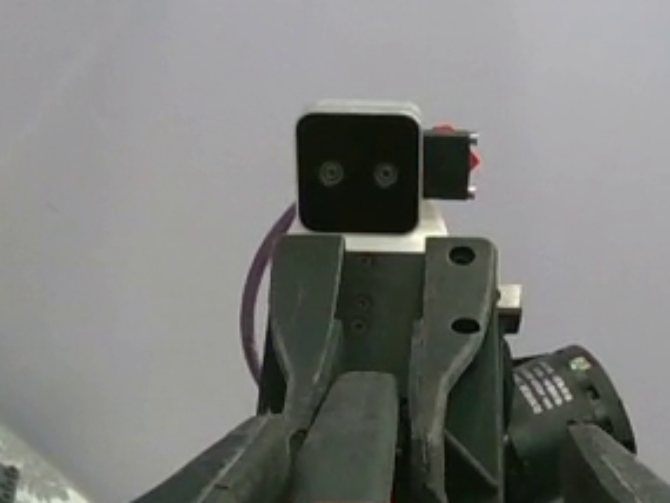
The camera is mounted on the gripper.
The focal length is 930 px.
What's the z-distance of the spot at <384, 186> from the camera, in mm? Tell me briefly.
The z-distance from the camera to the spot at <384, 186> is 306 millimetres.
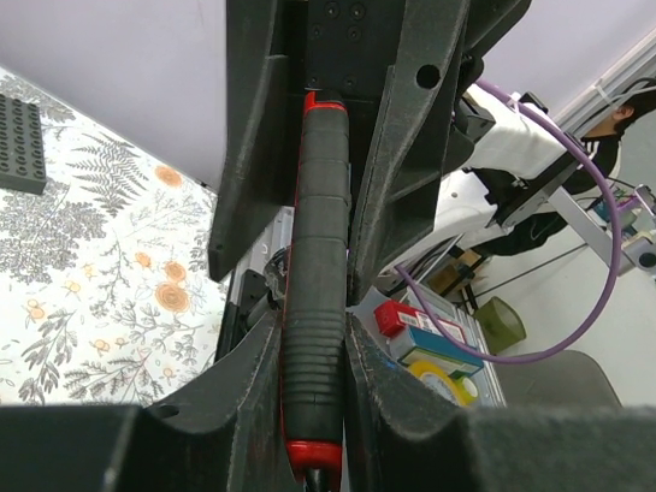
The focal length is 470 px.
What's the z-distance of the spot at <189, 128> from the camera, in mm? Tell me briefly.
The z-distance from the camera to the spot at <189, 128> is 700 millimetres.
